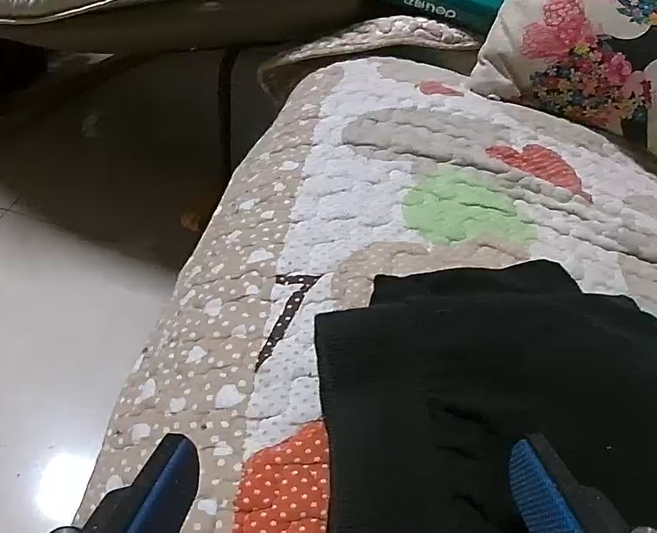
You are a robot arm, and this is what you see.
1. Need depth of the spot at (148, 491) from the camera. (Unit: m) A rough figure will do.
About 0.08 meters.
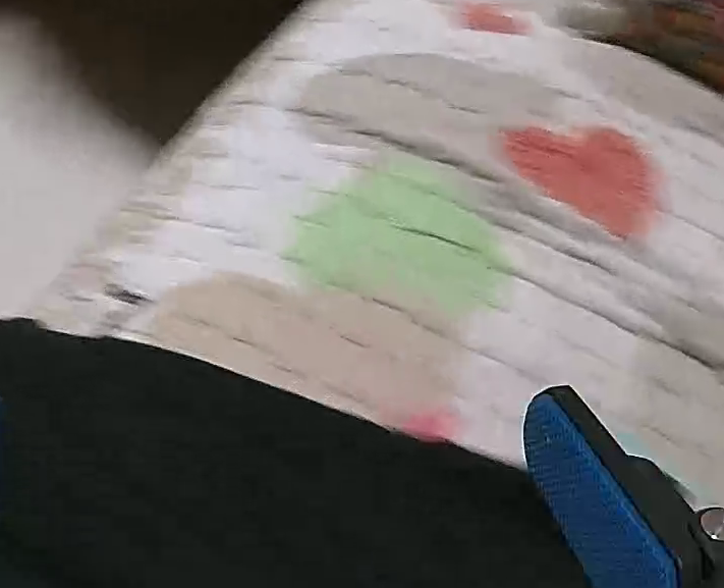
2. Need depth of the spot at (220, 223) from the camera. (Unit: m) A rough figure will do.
About 0.30 meters.
